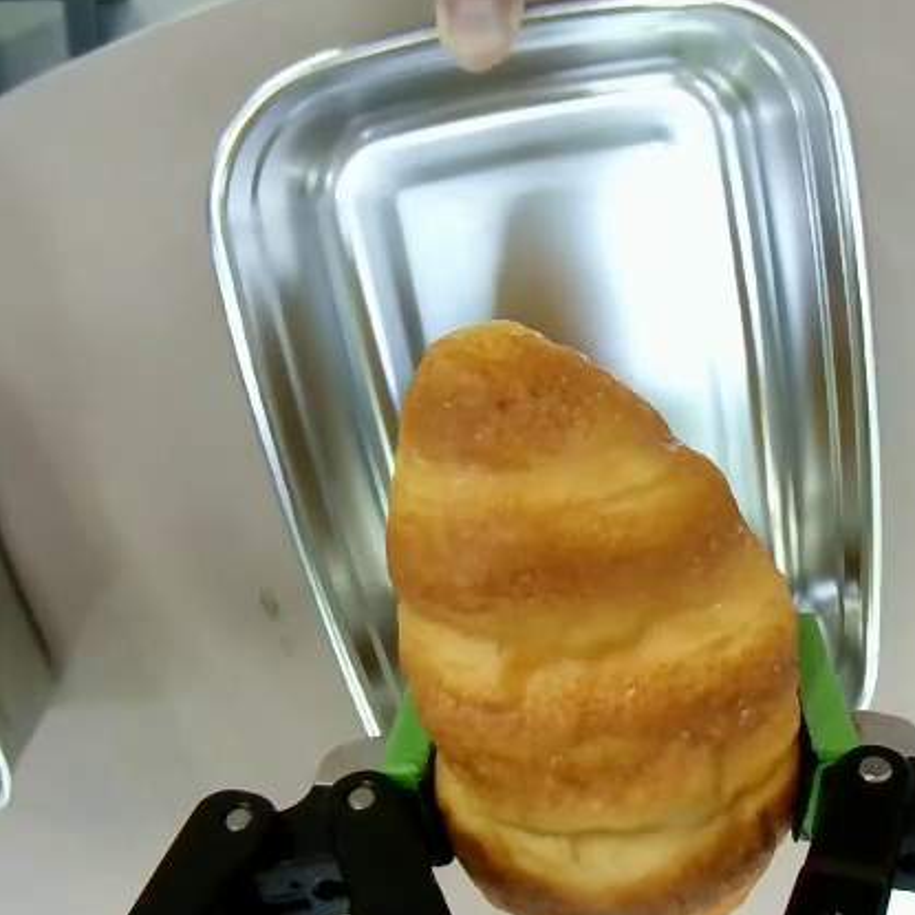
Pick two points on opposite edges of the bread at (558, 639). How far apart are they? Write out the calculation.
Real size ≈ 5.3 cm
Opposite edges: (401, 660), (792, 610)
Apparent size = sqrt((792 - 401)^2 + (660 - 610)^2) = 394 px
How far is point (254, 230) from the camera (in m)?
0.15
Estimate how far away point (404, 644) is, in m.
0.10
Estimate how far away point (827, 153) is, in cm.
14.2
